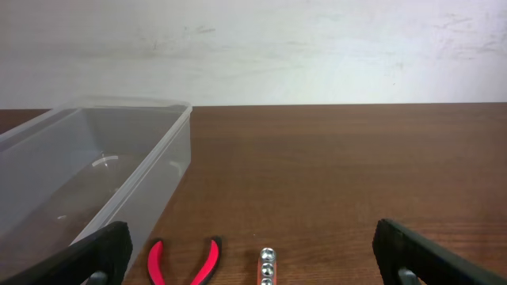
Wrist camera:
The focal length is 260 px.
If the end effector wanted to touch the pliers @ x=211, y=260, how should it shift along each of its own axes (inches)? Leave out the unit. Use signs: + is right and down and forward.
[-1.7, 5.8, 4.3]

